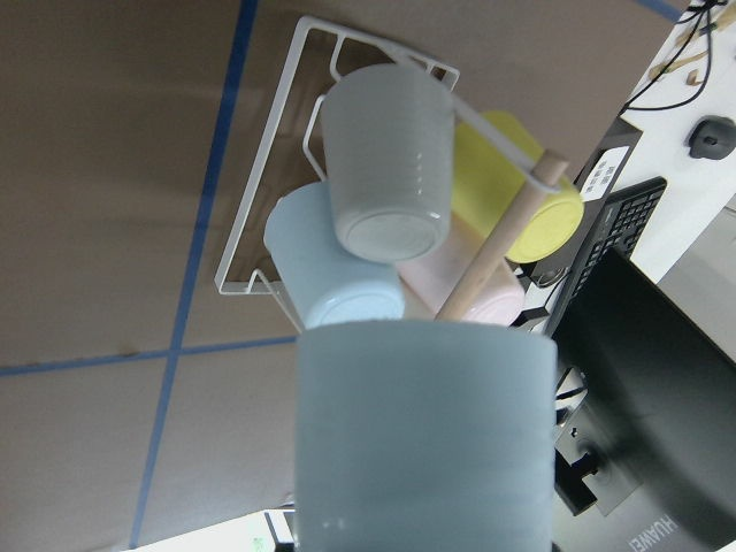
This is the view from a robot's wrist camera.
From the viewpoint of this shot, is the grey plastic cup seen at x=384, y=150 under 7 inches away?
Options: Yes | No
No

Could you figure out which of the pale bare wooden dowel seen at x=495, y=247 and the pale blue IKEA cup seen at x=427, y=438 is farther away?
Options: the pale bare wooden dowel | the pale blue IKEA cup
the pale bare wooden dowel

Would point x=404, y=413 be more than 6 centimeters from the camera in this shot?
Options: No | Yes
Yes

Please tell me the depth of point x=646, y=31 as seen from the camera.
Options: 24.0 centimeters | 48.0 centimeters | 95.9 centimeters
48.0 centimeters

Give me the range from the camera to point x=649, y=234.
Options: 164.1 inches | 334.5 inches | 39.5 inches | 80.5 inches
39.5 inches

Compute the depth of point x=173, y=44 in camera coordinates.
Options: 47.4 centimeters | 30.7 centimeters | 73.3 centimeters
30.7 centimeters

